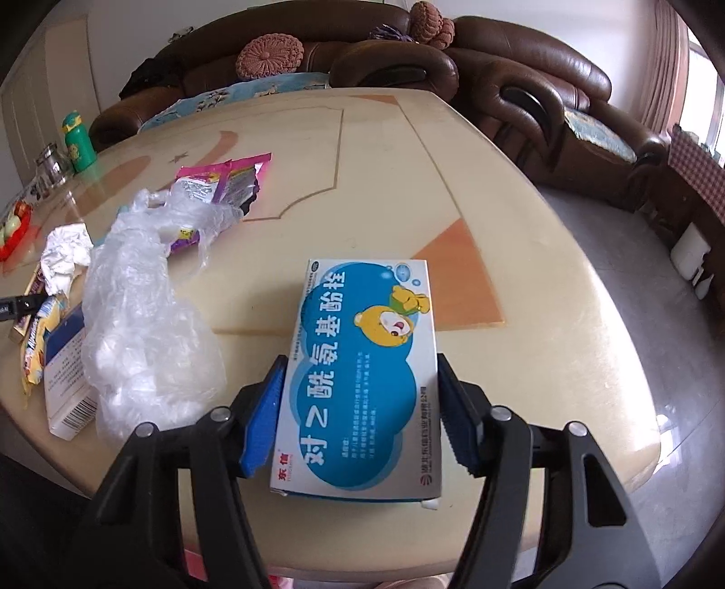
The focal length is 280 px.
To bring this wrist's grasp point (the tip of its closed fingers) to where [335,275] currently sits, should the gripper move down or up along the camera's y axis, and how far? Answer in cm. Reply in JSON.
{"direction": "up", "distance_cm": 4.4}

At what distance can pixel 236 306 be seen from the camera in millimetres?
150

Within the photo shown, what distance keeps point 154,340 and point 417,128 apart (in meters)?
0.385

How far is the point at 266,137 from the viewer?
32.4 centimetres

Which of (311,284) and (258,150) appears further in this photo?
(258,150)

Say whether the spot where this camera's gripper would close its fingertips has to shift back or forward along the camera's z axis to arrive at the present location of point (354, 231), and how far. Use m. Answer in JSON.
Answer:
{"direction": "forward", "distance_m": 0.061}

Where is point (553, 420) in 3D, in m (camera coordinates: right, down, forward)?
(0.097, 0.065, 0.106)

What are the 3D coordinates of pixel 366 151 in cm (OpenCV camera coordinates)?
(0.4, -15.3, 27.9)

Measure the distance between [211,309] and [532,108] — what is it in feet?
4.330

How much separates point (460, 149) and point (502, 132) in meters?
0.956

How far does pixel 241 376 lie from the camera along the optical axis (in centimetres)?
12.3

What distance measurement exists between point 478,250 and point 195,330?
0.577ft

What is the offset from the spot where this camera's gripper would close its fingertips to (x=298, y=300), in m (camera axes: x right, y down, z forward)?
(-0.037, -0.031, 0.024)

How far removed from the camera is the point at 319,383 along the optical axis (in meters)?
0.098

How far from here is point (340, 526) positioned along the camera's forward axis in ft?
0.271

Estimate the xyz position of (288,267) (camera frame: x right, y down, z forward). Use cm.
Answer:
(-4.6, -1.5, 16.9)

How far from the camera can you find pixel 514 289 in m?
0.159

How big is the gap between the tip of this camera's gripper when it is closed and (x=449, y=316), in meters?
0.054

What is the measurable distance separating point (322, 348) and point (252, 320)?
59mm

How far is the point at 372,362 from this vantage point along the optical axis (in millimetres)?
103

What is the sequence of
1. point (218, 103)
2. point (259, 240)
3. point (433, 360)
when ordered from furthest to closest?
point (218, 103), point (259, 240), point (433, 360)

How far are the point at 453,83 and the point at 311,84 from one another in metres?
0.543

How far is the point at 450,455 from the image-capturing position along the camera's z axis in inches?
4.02

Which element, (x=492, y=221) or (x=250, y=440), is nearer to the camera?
(x=250, y=440)

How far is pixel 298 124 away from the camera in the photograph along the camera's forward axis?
352 millimetres

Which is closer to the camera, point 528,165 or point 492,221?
point 492,221

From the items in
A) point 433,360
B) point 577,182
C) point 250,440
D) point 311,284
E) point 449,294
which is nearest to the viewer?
point 250,440
